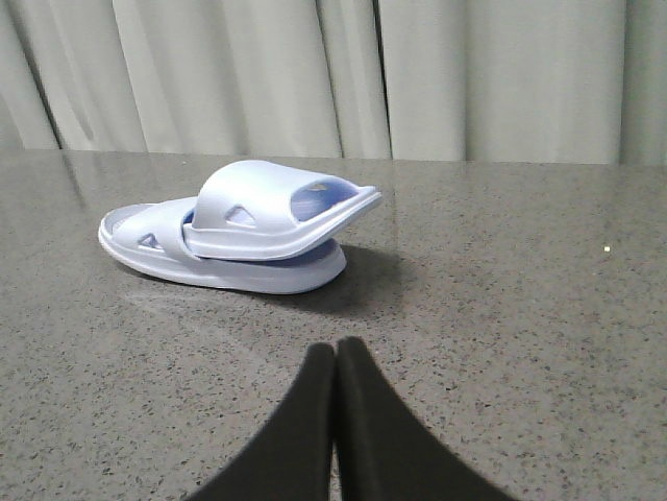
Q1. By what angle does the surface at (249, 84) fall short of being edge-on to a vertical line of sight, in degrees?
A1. about 1 degree

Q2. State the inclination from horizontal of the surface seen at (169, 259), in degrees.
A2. about 90 degrees

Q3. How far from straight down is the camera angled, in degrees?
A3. about 63 degrees

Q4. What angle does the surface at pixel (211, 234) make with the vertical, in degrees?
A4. about 4 degrees

